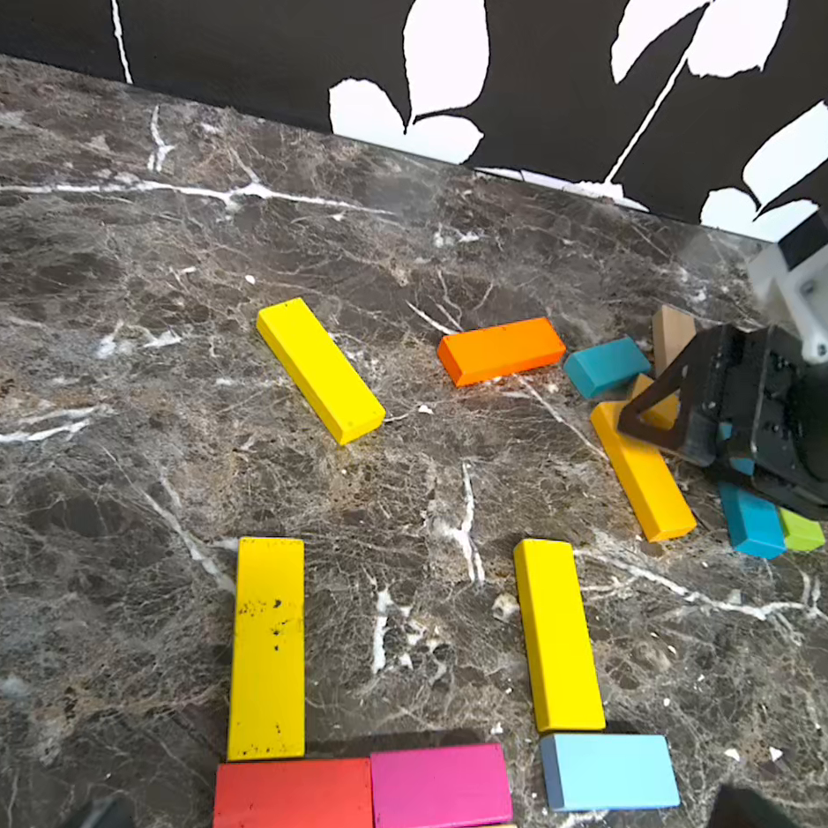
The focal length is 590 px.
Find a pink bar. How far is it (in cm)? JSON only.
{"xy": [443, 788], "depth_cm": 24.6}
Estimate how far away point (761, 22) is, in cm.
48.6
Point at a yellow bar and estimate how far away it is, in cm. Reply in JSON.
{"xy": [349, 410], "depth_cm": 32.8}
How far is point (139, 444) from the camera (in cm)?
29.7
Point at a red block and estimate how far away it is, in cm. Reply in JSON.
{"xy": [290, 807], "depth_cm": 22.6}
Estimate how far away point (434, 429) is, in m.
0.36
